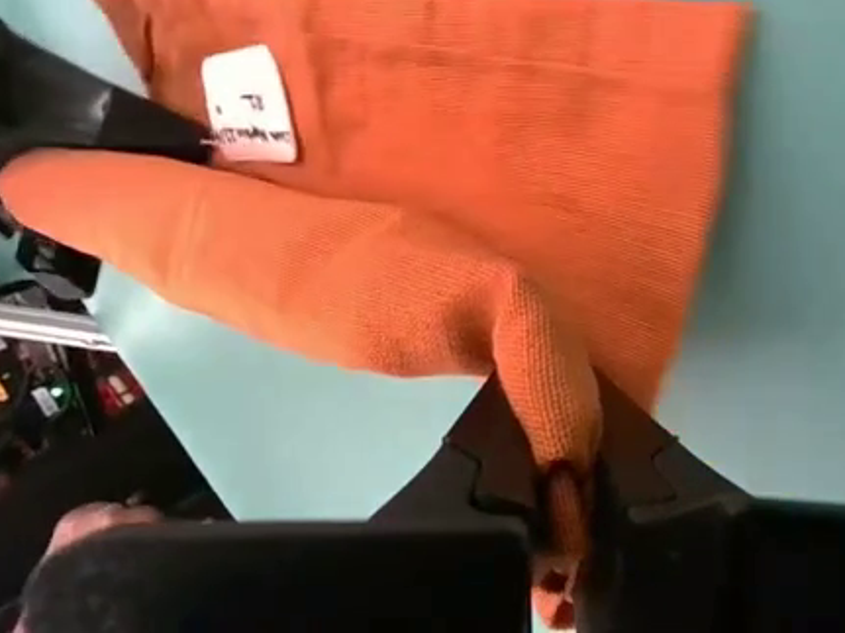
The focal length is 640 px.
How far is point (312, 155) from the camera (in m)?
0.202
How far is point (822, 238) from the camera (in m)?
0.119
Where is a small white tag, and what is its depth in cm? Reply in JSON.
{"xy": [249, 106], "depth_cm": 21.4}
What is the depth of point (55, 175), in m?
0.235
